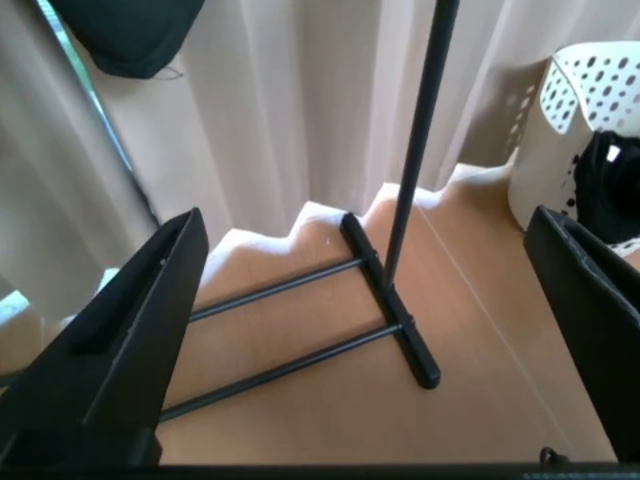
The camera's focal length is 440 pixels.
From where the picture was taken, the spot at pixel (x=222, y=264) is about 38.2 inches away.
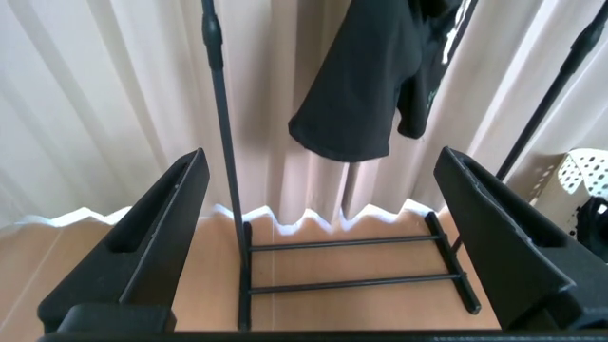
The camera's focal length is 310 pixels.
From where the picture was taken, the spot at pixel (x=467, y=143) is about 41.5 inches away.
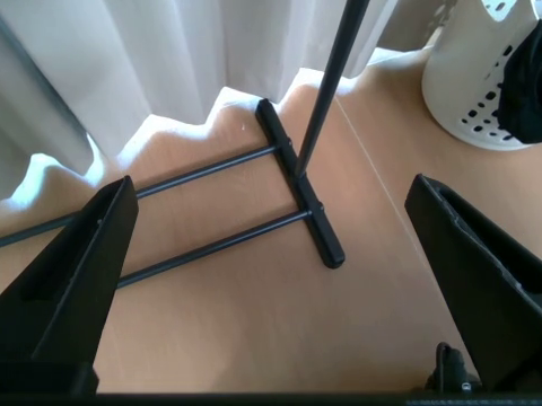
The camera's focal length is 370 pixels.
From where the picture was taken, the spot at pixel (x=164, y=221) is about 30.5 inches away.
